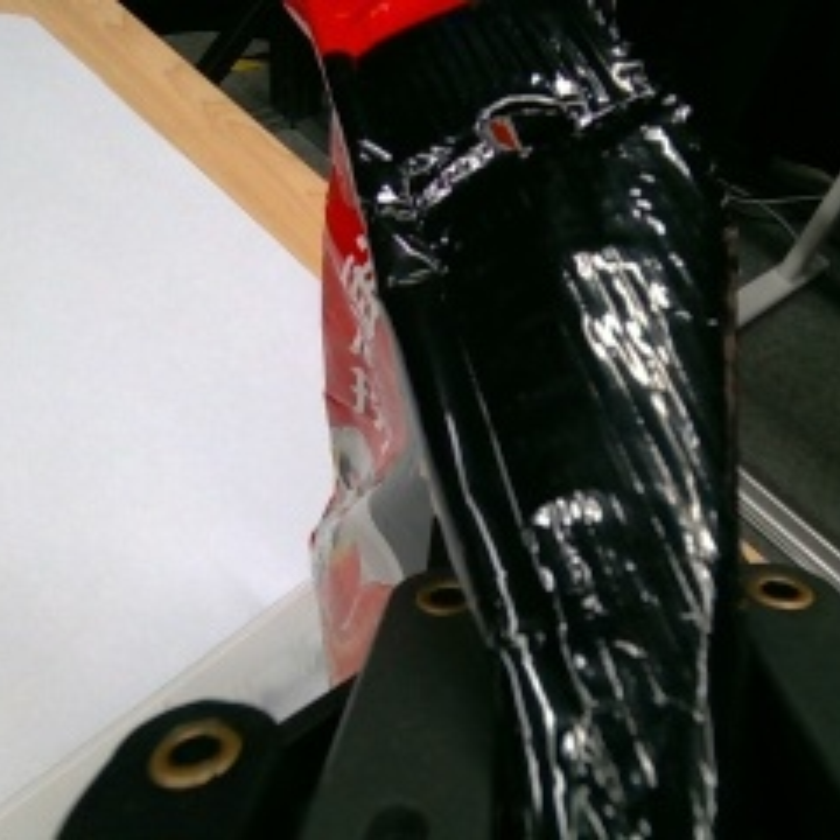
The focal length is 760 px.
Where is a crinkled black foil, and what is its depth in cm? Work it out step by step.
Location: (540, 194)
Edge pixels: (433, 458), (726, 387)
Span in pixels = √((726 − 433)² + (458 − 387)²) = 301 px
Physical span ≈ 2.8 cm
Distance from the camera = focal length × physical span / span in pixels = 760 × 2.8 / 301 = 7.1 cm
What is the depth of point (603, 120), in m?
0.077
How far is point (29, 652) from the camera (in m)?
0.286
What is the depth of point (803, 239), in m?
1.572
